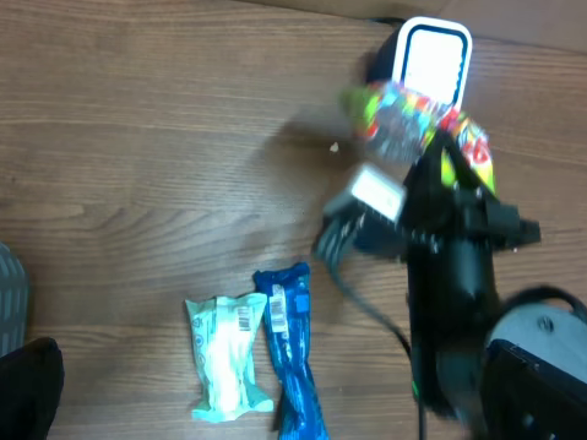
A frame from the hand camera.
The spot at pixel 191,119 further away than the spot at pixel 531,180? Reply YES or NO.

NO

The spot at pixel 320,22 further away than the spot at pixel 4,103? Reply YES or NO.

YES

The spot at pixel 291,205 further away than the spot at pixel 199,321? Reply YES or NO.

YES

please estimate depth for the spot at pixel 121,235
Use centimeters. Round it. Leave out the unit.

41

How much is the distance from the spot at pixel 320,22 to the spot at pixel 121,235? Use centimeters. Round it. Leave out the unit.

35

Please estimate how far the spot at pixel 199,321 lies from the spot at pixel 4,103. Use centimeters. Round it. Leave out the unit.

30

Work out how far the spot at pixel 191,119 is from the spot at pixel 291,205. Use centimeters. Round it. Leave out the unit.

15

